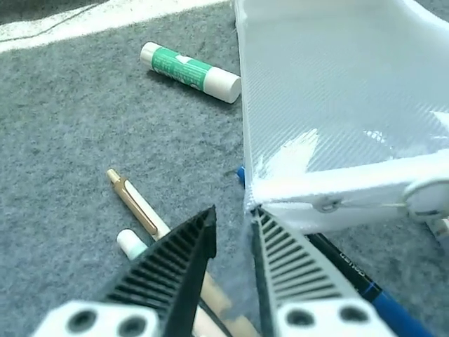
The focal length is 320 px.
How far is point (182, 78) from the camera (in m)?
0.232
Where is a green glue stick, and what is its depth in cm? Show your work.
Position in the image: (214, 81)
Endpoints: (186, 84), (195, 59)
Size in the image = sqrt((195 - 186)**2 + (84 - 59)**2) = 27 px
Physical size ~ 1.9 cm
Depth = focal length * physical size / size in the image = 320 * 1.9 / 27 = 22.5 cm
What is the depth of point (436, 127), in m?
0.184
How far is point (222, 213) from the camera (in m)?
0.194
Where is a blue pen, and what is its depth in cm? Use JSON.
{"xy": [400, 321], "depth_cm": 14.9}
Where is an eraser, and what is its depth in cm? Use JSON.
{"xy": [131, 245], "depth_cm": 18.2}
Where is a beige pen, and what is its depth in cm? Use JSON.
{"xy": [214, 298], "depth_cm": 16.6}
